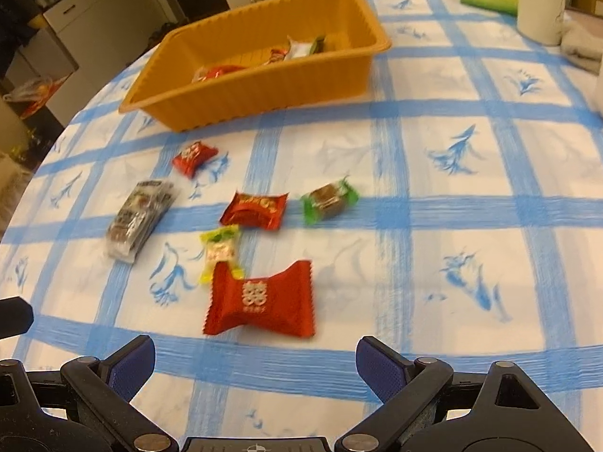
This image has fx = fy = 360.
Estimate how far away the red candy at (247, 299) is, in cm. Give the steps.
Actual size ≈ 6.4 cm
Edge pixels: (211, 299), (312, 299)
Size in the image = 312 - 211 = 101 px
Depth = focal length · actual size / size in the image = 360 · 6.4 / 101 = 22.8 cm
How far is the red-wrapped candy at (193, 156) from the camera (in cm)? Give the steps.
Actual size ≈ 3.6 cm
Edge pixels: (179, 171), (206, 145)
Size in the image = √((206 - 179)² + (171 - 145)²) = 37 px
Depth = focal length · actual size / size in the image = 360 · 3.6 / 37 = 35.0 cm
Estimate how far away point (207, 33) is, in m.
0.427
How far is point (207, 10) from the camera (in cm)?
271.5
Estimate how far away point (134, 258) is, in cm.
30.5
